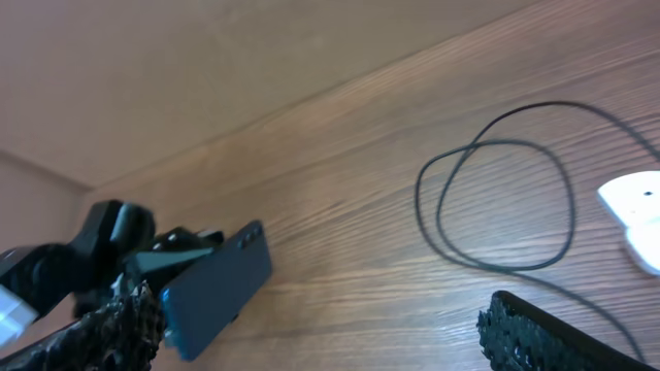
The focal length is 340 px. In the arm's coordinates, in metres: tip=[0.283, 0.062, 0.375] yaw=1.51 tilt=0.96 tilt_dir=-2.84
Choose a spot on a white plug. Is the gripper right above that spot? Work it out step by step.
White plug: at (629, 194)
Where the gripper would land: (469, 334)
Error right in the image ≈ 0.192 m
Error up in the image ≈ 0.139 m
Image right, in the arm's axes = (cos(yaw), sin(yaw)) = (cos(1.51), sin(1.51)) = (0.061, 0.998)
Image up, in the arm's axes = (-sin(yaw), cos(yaw)) = (-0.998, 0.061)
Move = error right × image right + error up × image up = 0.192 × (0.061, 0.998) + 0.139 × (-0.998, 0.061) = (-0.127, 0.200) m
Target = tip + move = (0.283, 0.062) + (-0.127, 0.200) = (0.156, 0.262) m
Length of the move = √((-0.127)² + 0.200²) = 0.237 m
Lined up (within 0.02 m)? 0.237 ≥ 0.02, so no
